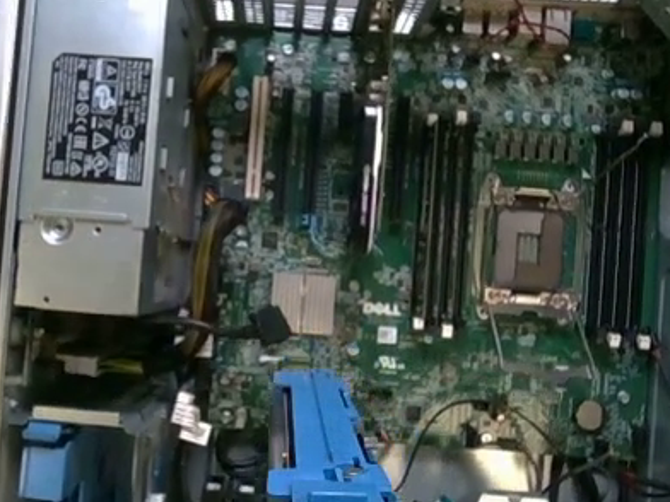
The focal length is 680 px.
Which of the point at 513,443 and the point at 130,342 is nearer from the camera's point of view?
the point at 130,342

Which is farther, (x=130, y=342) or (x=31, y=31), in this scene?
(x=130, y=342)

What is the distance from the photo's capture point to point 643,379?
1.629 feet

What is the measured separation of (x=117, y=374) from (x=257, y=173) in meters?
0.166

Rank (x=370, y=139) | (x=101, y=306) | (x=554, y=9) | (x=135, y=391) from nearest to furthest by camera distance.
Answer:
1. (x=101, y=306)
2. (x=135, y=391)
3. (x=370, y=139)
4. (x=554, y=9)

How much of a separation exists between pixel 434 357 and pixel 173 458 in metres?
0.195

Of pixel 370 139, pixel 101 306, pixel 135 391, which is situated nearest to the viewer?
pixel 101 306

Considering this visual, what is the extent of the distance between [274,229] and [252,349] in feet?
0.285

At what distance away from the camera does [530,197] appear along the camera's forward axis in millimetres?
495

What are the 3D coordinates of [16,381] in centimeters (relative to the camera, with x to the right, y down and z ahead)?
(-16.6, 6.8, 33.4)

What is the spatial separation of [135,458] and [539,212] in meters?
0.324

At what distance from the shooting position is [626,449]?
493mm

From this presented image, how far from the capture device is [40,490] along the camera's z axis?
0.324 meters

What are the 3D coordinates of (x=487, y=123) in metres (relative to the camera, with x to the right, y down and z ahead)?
(0.108, -0.091, 0.496)

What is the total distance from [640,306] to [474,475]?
168mm

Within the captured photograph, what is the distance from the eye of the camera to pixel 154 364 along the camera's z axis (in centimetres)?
40.4

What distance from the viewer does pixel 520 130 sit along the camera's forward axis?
49.8 centimetres

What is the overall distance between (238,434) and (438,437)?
14.2 cm

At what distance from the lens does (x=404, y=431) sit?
18.95 inches

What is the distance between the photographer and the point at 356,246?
0.424 meters

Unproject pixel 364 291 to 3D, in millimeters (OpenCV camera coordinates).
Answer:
(20, 29, 484)

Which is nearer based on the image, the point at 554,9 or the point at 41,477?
the point at 41,477

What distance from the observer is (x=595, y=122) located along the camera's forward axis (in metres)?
0.502
